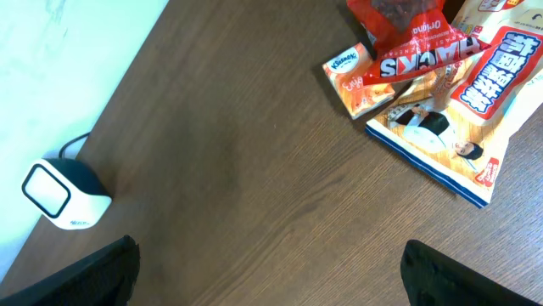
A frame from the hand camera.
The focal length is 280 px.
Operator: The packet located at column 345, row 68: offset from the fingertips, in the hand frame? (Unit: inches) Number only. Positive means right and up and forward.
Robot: [+3.4, +1.1, +10.3]
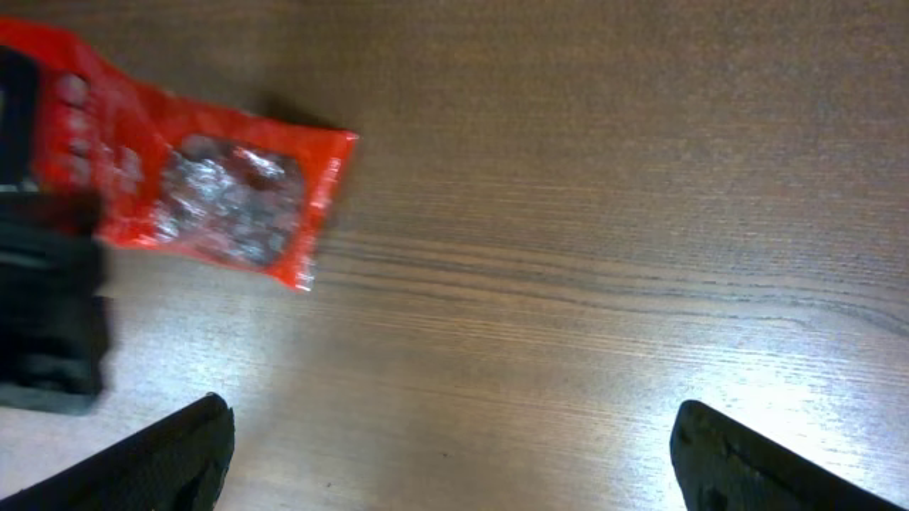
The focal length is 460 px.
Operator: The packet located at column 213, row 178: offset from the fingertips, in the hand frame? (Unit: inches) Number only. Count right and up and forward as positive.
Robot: [-5.4, +0.0, +7.3]
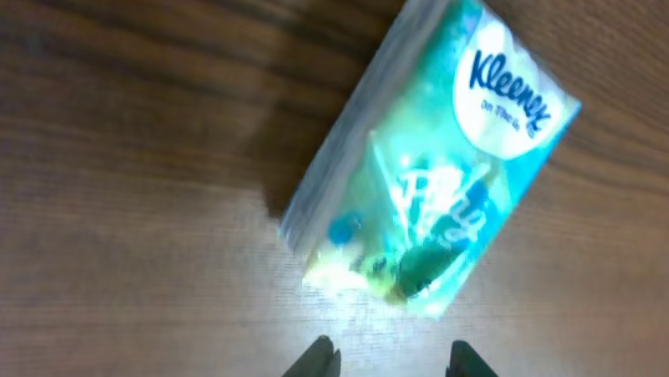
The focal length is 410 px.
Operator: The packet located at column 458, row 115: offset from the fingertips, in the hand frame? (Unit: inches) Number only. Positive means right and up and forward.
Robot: [+0.6, +2.1, +0.7]
